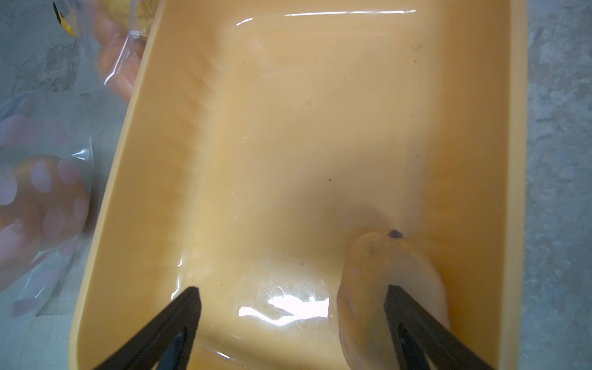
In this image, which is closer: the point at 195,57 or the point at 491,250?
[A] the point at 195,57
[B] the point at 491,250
B
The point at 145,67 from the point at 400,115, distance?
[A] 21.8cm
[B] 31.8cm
A
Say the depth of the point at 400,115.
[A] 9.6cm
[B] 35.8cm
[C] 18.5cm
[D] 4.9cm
C
